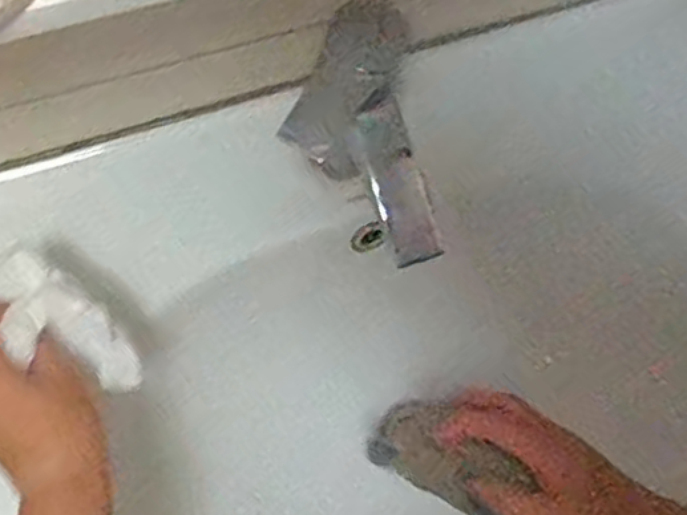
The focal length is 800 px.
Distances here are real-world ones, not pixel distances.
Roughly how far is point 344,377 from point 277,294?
9.3 cm

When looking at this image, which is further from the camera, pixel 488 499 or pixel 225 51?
pixel 225 51

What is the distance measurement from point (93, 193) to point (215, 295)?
130 mm

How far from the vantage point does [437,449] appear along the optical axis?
502 mm

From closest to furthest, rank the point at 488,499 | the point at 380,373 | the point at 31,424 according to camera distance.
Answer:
the point at 31,424, the point at 488,499, the point at 380,373

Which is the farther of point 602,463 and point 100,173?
point 100,173

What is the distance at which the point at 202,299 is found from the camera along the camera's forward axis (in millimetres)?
666

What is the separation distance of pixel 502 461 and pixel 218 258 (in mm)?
291

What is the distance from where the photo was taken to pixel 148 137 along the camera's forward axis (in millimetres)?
630

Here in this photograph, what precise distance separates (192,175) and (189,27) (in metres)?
0.116

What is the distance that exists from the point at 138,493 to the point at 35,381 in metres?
0.243

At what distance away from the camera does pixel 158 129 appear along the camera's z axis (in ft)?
2.065

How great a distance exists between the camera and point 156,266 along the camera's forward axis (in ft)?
2.133

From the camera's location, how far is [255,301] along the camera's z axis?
0.676 m

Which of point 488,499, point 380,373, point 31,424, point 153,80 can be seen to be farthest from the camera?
point 380,373

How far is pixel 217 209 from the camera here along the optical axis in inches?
25.72

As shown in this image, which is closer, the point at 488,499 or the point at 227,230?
the point at 488,499

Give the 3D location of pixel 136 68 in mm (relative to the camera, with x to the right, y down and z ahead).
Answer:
(-162, -148, 618)

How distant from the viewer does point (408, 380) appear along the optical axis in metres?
0.689

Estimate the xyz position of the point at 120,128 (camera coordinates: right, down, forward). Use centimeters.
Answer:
(-17.6, -10.2, 62.3)

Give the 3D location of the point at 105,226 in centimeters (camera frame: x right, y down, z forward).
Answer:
(-19.0, -2.5, 63.2)

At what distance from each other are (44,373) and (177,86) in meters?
0.281

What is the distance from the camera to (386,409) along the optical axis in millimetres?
690
